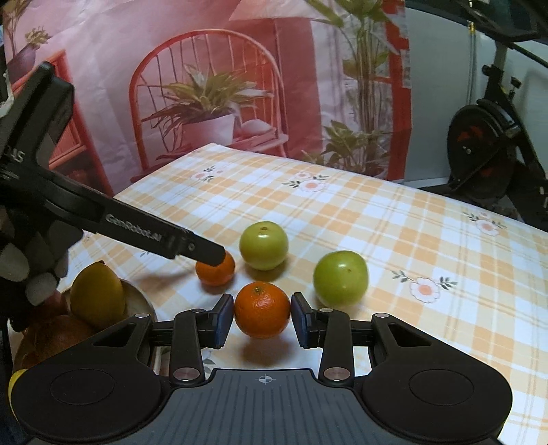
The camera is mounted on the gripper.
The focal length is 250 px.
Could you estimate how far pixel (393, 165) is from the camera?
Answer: It's about 33.5 inches away.
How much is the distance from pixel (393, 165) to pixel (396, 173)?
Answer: Somewhere around 1.8 inches.
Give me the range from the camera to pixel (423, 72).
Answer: 35.1 inches.
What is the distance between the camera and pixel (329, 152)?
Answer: Close to 30.3 inches.
